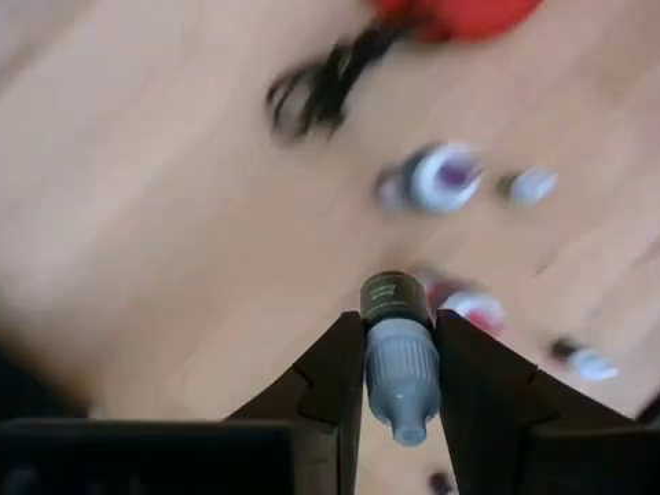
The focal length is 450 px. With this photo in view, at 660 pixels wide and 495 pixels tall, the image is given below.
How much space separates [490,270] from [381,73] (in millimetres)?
153

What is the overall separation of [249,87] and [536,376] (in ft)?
0.85

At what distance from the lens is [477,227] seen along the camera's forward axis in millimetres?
306

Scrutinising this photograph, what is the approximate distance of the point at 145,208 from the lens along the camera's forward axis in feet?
0.92

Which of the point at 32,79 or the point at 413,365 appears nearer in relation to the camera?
the point at 413,365

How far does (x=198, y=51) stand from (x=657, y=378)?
407 millimetres

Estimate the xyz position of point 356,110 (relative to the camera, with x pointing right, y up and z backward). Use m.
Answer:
(0.017, 0.089, -0.290)

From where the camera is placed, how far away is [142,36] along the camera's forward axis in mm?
271

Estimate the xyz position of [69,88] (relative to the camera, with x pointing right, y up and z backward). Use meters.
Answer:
(-0.156, 0.095, -0.269)

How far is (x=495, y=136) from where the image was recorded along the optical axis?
301 millimetres

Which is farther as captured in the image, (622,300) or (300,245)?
(622,300)

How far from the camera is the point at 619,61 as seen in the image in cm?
30.6

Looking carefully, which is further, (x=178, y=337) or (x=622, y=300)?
(x=622, y=300)

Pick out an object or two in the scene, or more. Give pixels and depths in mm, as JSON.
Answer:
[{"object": "tiny dropper bottle", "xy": [395, 354], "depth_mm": 86}]

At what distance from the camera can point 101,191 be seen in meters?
0.28

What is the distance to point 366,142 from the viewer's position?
0.29 m

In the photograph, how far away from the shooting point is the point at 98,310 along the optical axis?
0.28m

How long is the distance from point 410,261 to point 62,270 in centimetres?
22.2
